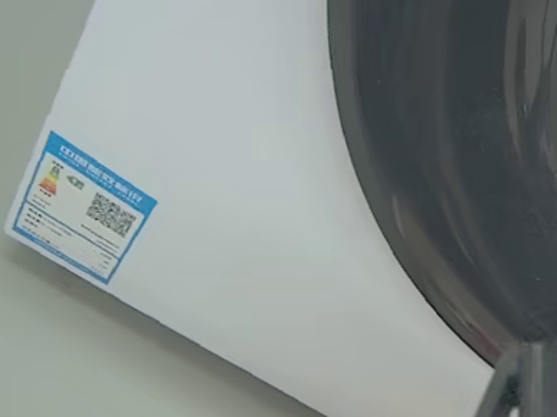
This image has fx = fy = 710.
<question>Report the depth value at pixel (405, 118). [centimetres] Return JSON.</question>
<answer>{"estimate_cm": 41}</answer>
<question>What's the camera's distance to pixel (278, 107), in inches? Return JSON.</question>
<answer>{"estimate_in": 18}</answer>
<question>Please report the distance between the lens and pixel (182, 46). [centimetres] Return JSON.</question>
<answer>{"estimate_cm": 47}</answer>
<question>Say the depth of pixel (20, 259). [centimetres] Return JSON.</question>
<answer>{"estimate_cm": 55}</answer>
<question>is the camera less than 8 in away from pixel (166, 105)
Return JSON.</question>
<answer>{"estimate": false}</answer>
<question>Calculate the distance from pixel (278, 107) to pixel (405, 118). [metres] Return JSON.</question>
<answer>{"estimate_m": 0.09}</answer>
